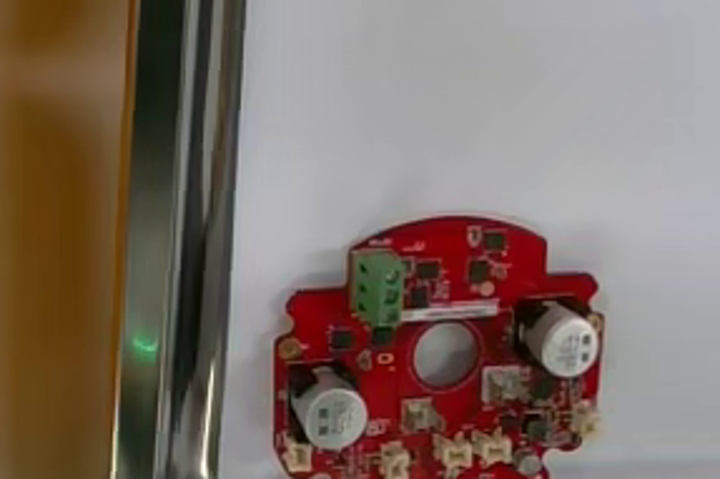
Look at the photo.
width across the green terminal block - 1.2 cm
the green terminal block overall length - 1.9 cm
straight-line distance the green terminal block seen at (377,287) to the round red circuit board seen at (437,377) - 3.7 cm
